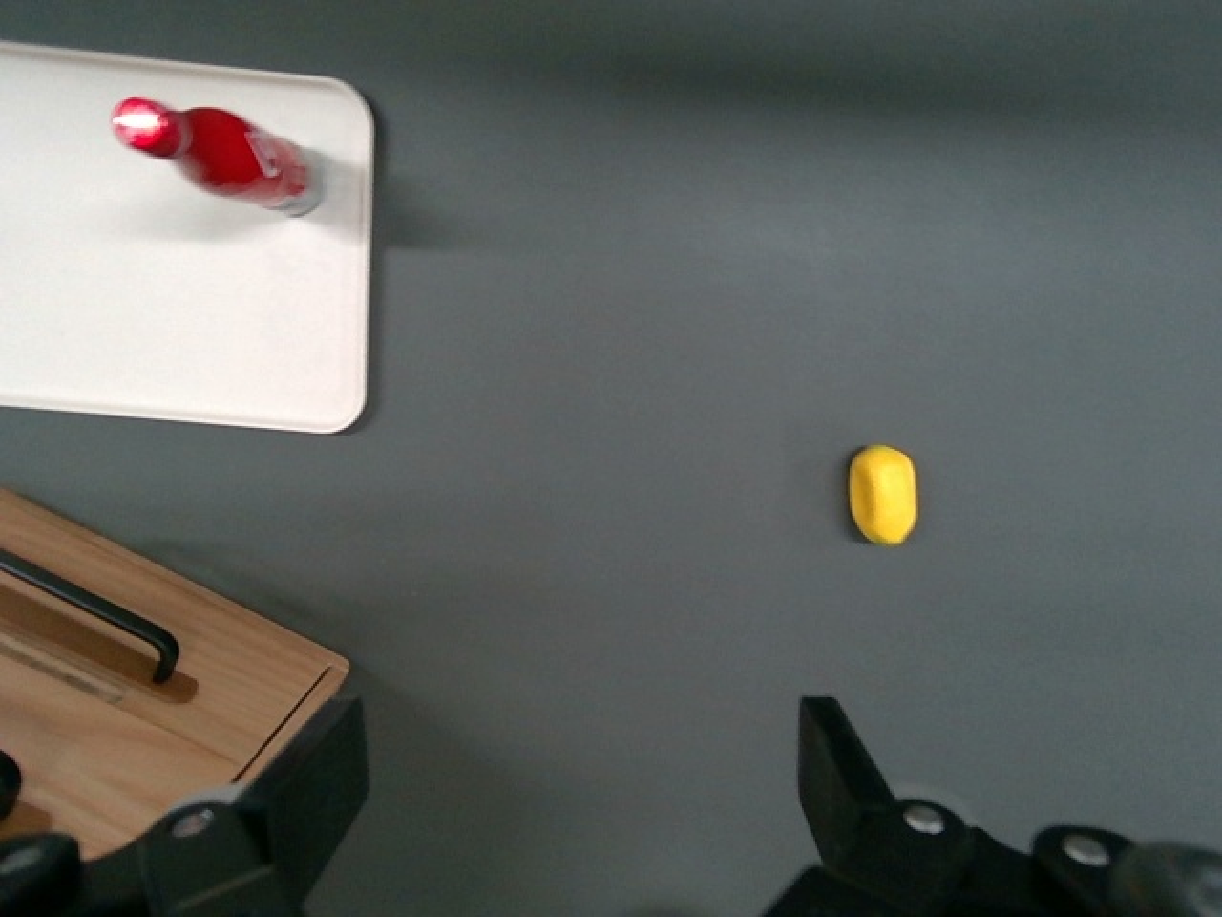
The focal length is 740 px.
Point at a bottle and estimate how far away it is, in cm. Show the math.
Location: (231, 157)
Edge pixels: (200, 186), (236, 115)
Size in pixels = √((236 - 200)² + (186 - 115)²) = 80 px
Real size ≈ 5.0 cm
Distance = focal length × real size / size in pixels = 740 × 5.0 / 80 = 46.2 cm
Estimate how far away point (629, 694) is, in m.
0.659
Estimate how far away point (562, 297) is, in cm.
58.5
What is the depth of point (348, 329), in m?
0.583
